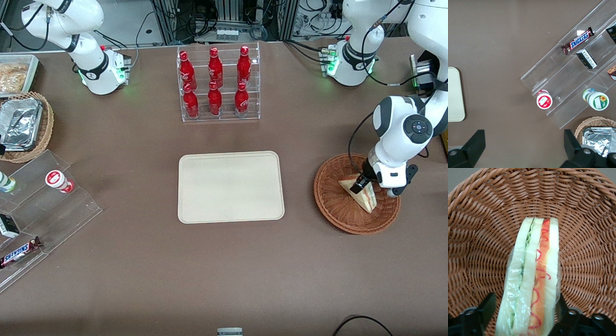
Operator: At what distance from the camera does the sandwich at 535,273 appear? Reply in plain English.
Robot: Roughly 13.6 cm.
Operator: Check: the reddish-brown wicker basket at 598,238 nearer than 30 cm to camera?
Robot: yes
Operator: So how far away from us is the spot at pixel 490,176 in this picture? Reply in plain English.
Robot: 15.5 cm.
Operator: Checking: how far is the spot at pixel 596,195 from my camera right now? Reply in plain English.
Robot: Somewhere near 16.6 cm.
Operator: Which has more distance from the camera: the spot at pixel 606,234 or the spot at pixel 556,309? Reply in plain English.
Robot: The spot at pixel 606,234 sits farther back.
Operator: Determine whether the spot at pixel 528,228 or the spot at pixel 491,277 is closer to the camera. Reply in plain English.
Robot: The spot at pixel 528,228, I think.
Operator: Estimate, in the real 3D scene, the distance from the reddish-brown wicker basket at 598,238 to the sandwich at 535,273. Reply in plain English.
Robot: Close to 13.1 cm.
